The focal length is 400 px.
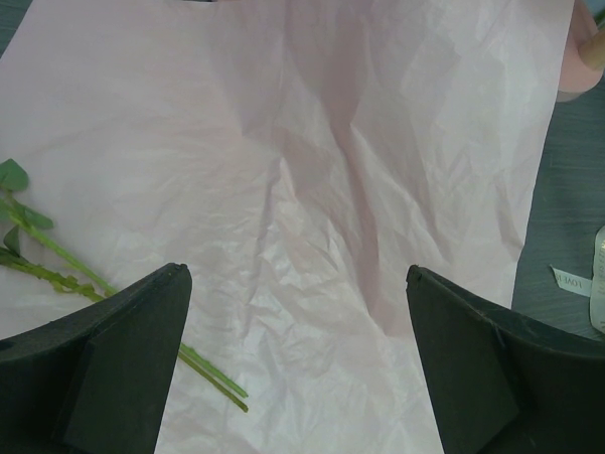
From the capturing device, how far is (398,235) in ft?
1.221

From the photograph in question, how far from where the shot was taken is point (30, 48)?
1.239 feet

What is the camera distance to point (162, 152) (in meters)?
0.387

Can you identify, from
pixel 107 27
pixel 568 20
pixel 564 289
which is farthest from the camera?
pixel 564 289

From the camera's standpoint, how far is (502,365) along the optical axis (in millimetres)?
80

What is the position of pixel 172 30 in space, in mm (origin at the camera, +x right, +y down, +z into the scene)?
(-144, -218, 435)

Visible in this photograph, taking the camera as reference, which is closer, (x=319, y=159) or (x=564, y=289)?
(x=319, y=159)

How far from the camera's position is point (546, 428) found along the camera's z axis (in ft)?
0.219

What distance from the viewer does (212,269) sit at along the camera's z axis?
367 mm

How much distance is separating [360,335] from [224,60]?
32.8 cm

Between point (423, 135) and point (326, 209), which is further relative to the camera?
point (326, 209)

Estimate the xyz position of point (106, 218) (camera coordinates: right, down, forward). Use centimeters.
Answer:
(-17.3, -0.7, 34.8)

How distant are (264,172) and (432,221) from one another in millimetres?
176

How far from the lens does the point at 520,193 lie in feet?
1.128

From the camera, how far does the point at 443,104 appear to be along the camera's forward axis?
327 mm

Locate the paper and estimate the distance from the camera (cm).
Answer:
(316, 173), 40.7 cm

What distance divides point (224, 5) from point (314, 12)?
12.4 centimetres

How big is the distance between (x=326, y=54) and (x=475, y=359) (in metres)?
0.343
